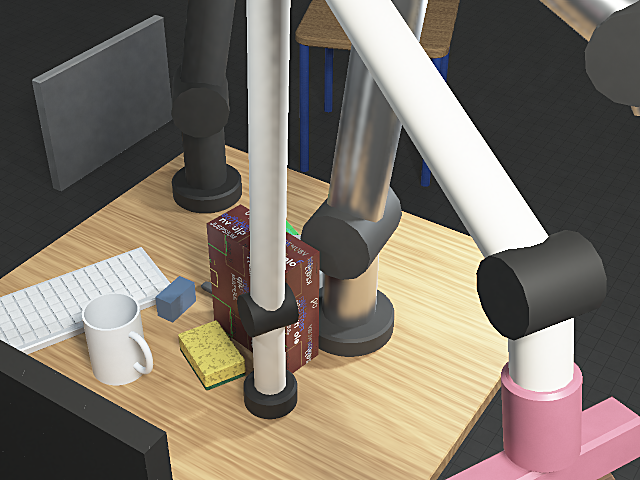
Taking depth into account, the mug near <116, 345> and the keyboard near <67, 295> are 0.21 meters apart.
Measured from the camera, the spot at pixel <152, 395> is 1.29 meters away.
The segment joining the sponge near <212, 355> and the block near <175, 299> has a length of 0.13 meters.
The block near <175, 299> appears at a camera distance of 1.39 meters.
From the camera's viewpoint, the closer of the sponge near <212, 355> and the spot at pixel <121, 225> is the sponge near <212, 355>.
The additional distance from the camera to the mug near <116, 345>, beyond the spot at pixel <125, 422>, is 0.69 meters.
